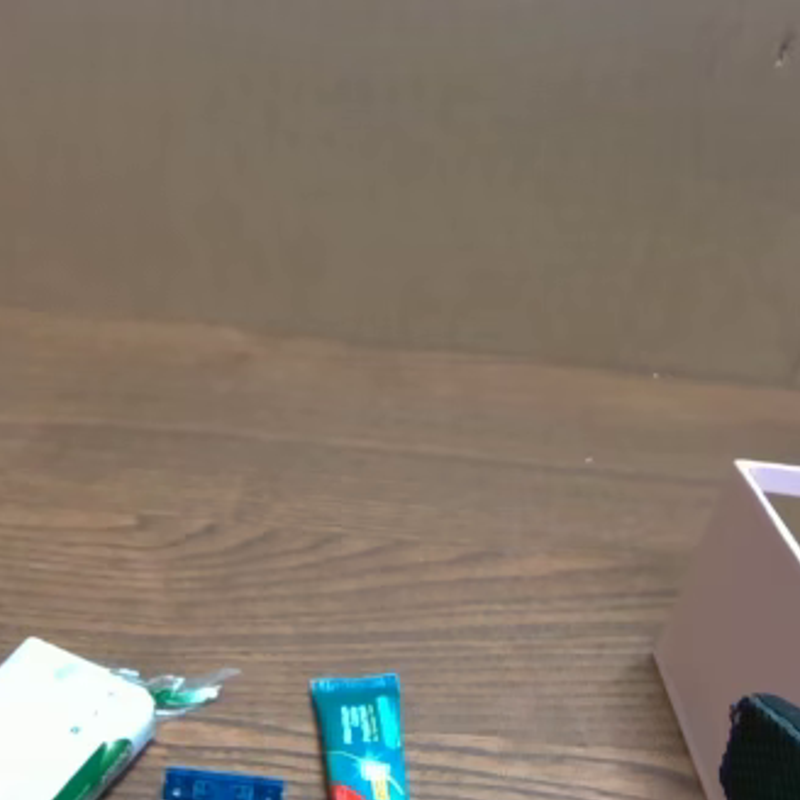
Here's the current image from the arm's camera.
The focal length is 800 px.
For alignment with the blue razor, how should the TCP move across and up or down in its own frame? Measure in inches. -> 1.5 in to the left; 5.7 in down.
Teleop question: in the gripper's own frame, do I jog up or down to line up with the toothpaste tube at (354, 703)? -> Down.
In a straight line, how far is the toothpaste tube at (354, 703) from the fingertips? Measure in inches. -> 8.4 in.
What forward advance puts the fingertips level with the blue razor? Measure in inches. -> 4.4 in.
